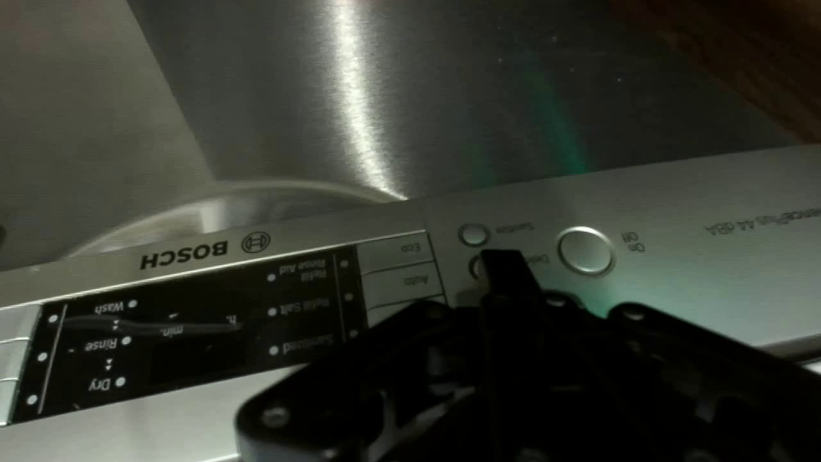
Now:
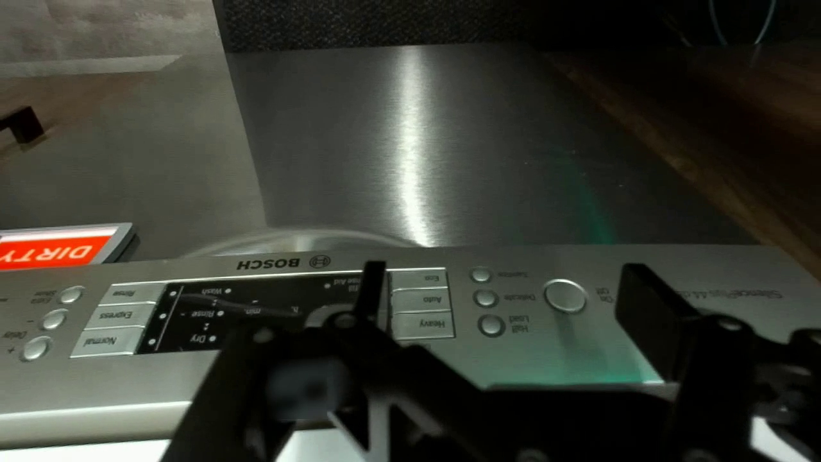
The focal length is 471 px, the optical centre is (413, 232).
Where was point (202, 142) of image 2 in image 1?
[77, 72]
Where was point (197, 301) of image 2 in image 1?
[90, 325]
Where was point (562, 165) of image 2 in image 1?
[543, 59]
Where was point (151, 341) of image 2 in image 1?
[31, 400]
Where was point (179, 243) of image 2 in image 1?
[61, 228]
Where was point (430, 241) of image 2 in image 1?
[397, 186]
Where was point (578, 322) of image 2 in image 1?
[606, 286]
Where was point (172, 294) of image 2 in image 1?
[51, 320]
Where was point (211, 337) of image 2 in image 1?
[119, 380]
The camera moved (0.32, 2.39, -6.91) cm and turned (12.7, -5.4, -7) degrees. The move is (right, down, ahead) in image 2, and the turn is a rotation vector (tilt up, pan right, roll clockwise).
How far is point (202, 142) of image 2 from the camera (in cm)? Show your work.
In image 1: (77, 72)
Lens distortion: small
Without the rotation = (77, 72) rotated by (-12.7, 5.4, 7) degrees = (169, 155)
Shift in x = 169 - 202 = -33 px
Pixels from centre = 169 - 413 = -244 px
Depth = (focal length * move right - pixels from centre * move ahead) / shift = (471 * 0.32 - (-244) * (-6.91)) / (-33) = (150.72 - 1686.04) / (-33) = -1535.32 / (-33) = 46.5 cm
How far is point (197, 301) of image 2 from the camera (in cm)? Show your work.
In image 1: (90, 325)
Lens distortion: small
Without the rotation = (90, 325) rotated by (-12.7, 5.4, 7) degrees = (120, 392)
Shift in y = 392 - 301 = 91 px
Pixels from centre = 392 - 232 = 160 px
Depth = (focal length * move down - pixels from centre * move ahead) / shift = (471 * 2.39 - 160 * (-6.91)) / 91 = (1125.69 - (-1105.6)) / 91 = 2231.29 / 91 = 24.5 cm
